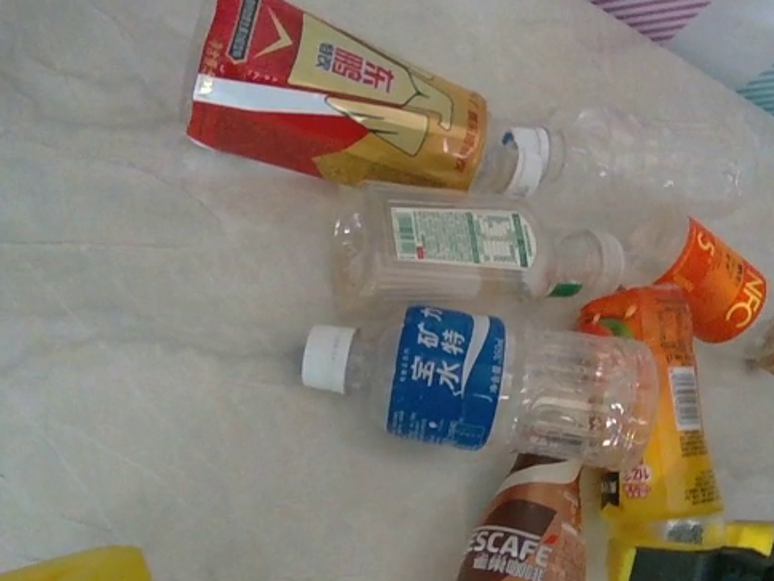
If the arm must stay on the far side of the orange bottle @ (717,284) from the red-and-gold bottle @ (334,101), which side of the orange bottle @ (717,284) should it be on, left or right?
Right
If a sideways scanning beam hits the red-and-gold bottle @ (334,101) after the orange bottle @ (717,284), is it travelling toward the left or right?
Left
